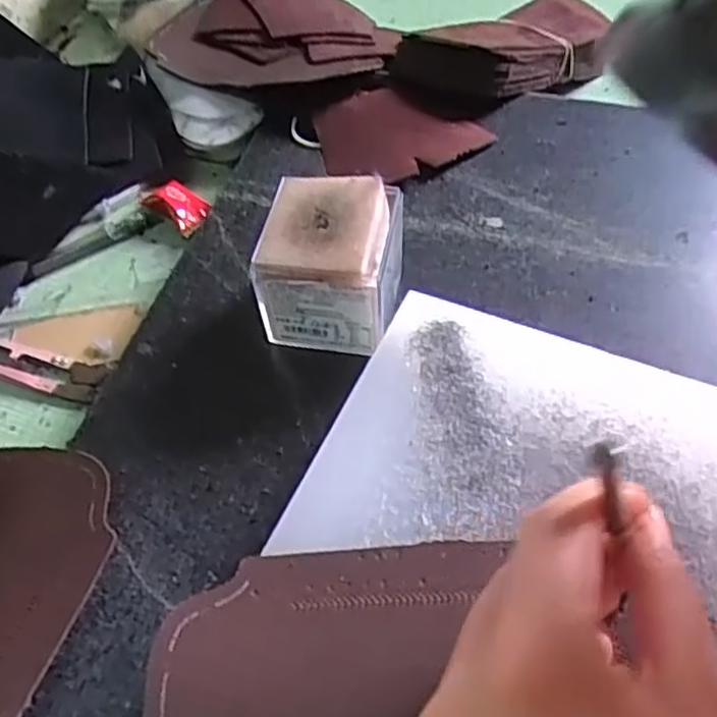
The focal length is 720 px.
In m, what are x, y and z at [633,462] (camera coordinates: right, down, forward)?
(0.099, 0.037, 0.257)

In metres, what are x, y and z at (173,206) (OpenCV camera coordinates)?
(-0.104, -0.086, 0.406)

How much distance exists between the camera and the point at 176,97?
0.44 metres

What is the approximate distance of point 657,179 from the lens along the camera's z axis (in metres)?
0.38

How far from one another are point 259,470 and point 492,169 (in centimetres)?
21.2

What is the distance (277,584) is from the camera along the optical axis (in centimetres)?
23.6

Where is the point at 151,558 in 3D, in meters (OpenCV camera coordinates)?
(-0.080, 0.077, 0.277)

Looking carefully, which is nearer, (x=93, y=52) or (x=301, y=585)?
(x=301, y=585)

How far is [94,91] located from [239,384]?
0.25 m

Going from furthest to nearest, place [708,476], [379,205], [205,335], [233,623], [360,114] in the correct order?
[360,114]
[205,335]
[379,205]
[708,476]
[233,623]

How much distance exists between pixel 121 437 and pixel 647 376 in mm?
217

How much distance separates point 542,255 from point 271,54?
0.720 ft

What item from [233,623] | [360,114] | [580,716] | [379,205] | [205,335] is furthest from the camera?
[360,114]

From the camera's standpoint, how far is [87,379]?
35.6cm

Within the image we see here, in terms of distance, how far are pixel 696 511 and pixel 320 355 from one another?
16.6 centimetres

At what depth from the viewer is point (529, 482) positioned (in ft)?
0.84

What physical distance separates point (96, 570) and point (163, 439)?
0.204 ft

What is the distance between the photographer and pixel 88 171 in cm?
43.2

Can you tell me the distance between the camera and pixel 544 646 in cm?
14.6

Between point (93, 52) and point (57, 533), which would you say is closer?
point (57, 533)

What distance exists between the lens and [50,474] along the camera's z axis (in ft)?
0.96

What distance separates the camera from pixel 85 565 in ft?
0.87

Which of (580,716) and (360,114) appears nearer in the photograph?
(580,716)
